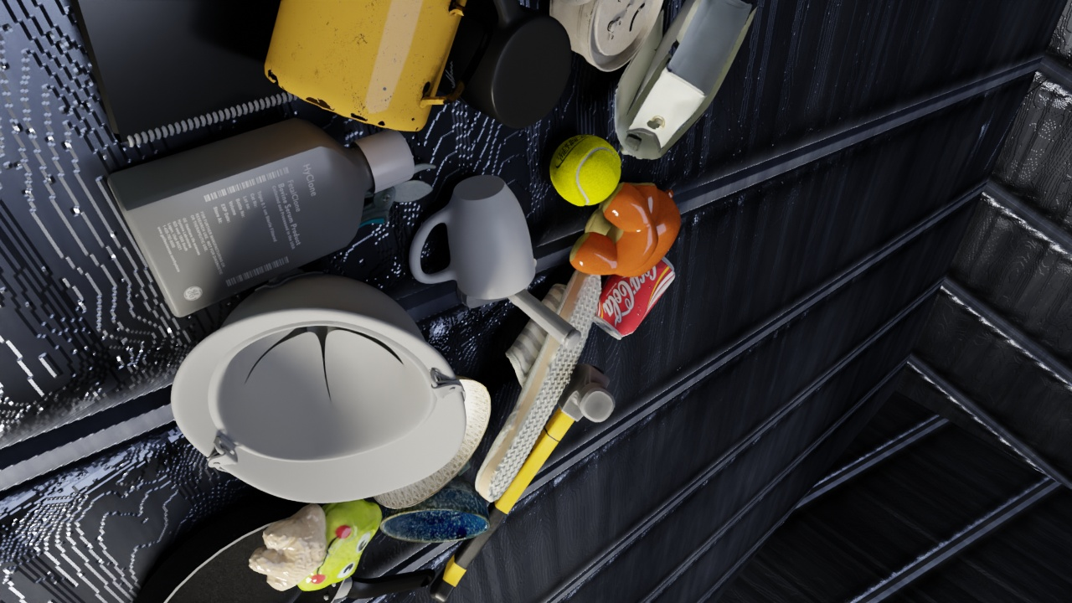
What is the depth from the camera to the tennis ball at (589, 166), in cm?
72.0
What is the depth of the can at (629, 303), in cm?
90.9
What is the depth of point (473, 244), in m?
0.621
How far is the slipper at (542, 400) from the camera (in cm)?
82.1
